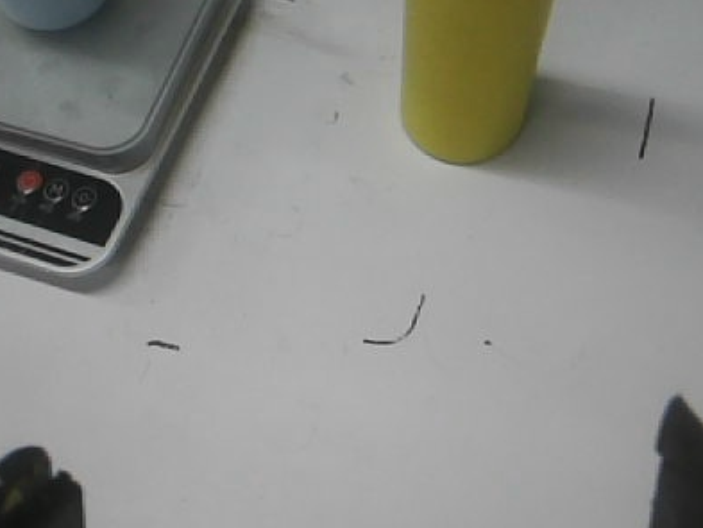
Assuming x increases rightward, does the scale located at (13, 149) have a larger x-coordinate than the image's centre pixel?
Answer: no
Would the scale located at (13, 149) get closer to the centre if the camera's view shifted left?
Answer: yes
